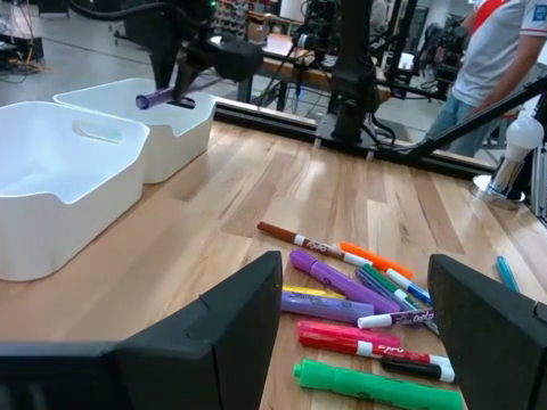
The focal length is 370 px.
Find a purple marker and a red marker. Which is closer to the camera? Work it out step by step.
Purple marker: pixel (358, 294), depth ≈ 34.4 cm
Red marker: pixel (348, 346), depth ≈ 28.8 cm
Compare the depths: 28.8 < 34.4
Closer to the camera: red marker
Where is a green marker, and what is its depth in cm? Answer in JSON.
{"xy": [399, 393], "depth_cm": 25.4}
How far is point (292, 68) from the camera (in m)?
1.684
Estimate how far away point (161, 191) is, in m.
0.454
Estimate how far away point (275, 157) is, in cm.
64.0
